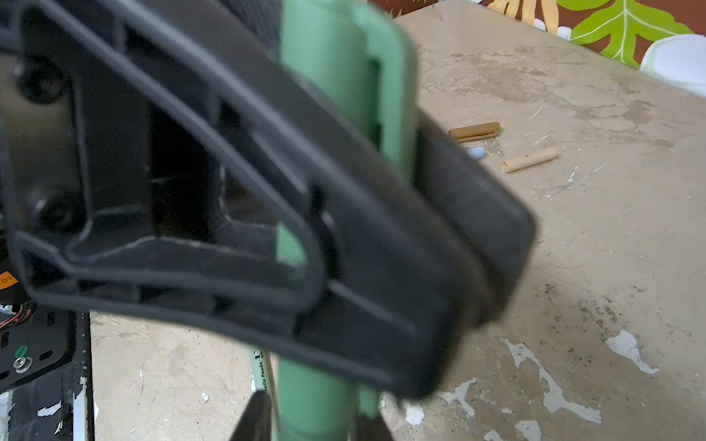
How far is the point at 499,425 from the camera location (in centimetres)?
27.4

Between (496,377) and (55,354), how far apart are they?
35.7cm

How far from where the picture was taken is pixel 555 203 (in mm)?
392

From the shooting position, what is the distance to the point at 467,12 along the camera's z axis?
26.57 inches

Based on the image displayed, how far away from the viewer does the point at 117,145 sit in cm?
6.0

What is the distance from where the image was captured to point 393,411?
0.914 feet

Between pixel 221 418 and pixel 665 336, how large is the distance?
331 millimetres

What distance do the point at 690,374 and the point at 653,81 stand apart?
0.370m

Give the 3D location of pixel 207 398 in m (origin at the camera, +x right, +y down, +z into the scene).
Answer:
(-0.114, 0.128, 0.285)

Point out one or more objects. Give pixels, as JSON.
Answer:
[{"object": "green cap", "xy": [350, 58]}]

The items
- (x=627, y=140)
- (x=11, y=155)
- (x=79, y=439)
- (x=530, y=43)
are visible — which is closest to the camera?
(x=11, y=155)

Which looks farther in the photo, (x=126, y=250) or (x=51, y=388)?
(x=51, y=388)

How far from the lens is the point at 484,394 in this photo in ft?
0.936

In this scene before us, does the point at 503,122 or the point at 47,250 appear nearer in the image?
the point at 47,250

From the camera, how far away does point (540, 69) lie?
54.4 centimetres

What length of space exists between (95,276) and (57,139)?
0.023 m

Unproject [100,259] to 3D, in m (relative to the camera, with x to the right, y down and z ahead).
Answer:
(-0.044, 0.006, 0.060)

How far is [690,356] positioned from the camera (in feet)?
0.986
